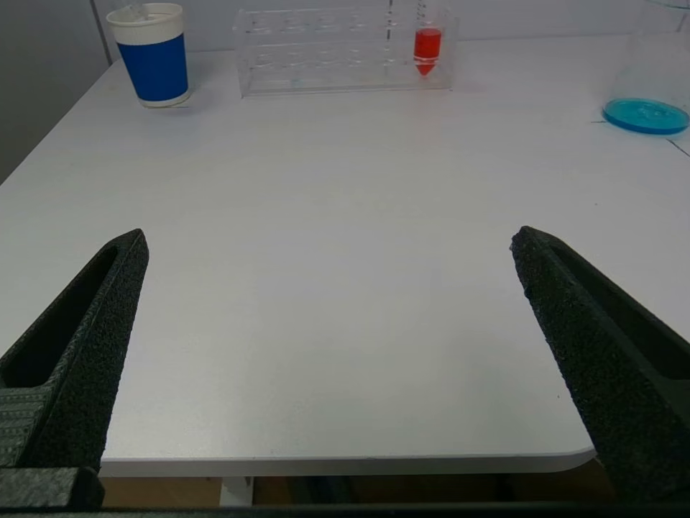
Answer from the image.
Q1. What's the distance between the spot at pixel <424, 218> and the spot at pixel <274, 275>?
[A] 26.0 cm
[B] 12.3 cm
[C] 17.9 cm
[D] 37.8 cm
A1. [B] 12.3 cm

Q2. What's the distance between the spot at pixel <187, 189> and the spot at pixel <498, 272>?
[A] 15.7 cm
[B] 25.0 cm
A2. [B] 25.0 cm

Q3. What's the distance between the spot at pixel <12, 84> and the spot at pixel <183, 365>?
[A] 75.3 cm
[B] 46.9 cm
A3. [A] 75.3 cm

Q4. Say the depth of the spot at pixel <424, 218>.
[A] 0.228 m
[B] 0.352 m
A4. [B] 0.352 m

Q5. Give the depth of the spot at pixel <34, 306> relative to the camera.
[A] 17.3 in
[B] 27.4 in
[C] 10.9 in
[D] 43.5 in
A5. [C] 10.9 in

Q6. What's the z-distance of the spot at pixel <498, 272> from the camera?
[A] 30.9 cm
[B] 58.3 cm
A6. [A] 30.9 cm

